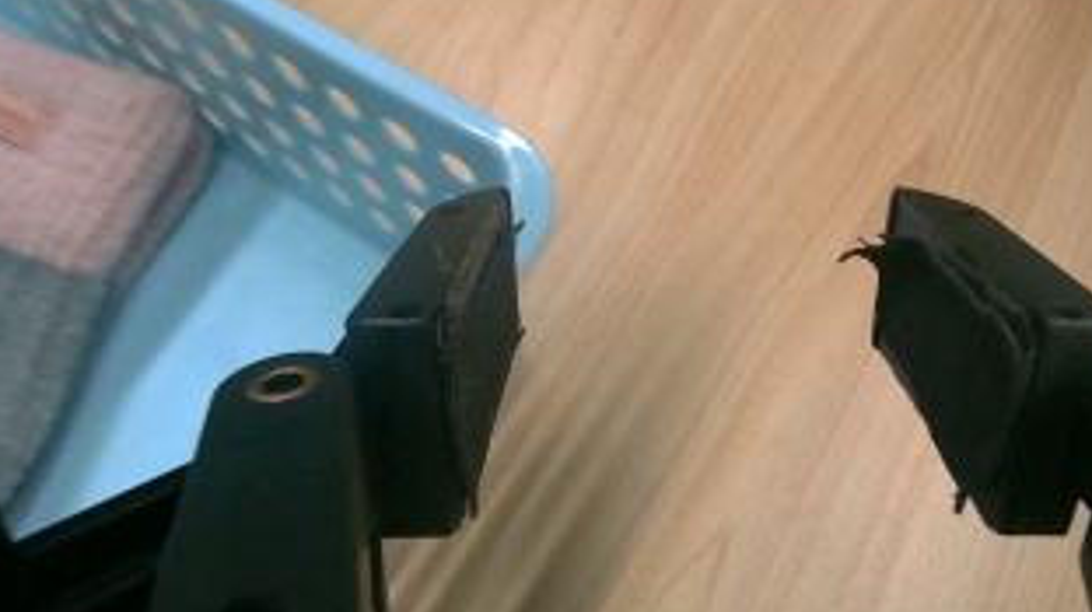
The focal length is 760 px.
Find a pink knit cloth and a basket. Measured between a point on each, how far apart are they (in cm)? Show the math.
Pink knit cloth: pixel (71, 201), depth ≈ 18.6 cm
Basket: pixel (351, 145), depth ≈ 17.4 cm
Gap in the image plane ≈ 7.5 cm
Depth gap = 18.6 − 17.4 = 1.2 cm
Distance = √(gap in the image plane² + depth gap²) = √(7.5² + 1.2²) = 7.6 cm
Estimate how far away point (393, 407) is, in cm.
7.6
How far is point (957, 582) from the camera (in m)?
0.195
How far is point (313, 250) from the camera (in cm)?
22.0
